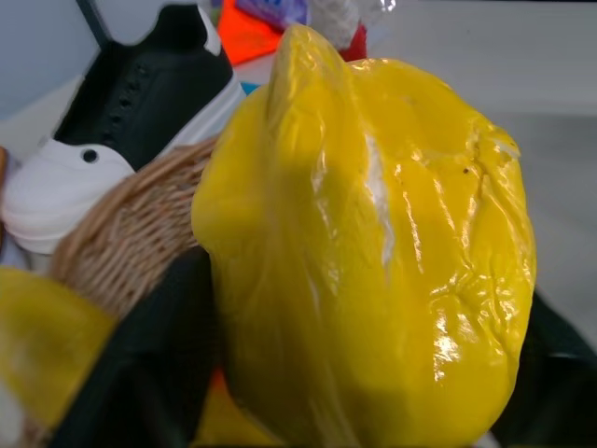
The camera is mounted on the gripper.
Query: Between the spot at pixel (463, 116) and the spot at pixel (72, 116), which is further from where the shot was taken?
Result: the spot at pixel (72, 116)
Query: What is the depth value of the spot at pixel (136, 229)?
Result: approx. 22.7 cm
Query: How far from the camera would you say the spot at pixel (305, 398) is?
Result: approx. 6.1 cm
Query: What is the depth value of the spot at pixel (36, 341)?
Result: approx. 11.9 cm
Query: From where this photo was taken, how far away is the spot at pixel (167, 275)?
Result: approx. 7.6 cm
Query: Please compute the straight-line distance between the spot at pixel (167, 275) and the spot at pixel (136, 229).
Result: approx. 16.8 cm
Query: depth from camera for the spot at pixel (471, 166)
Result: approx. 6.4 cm
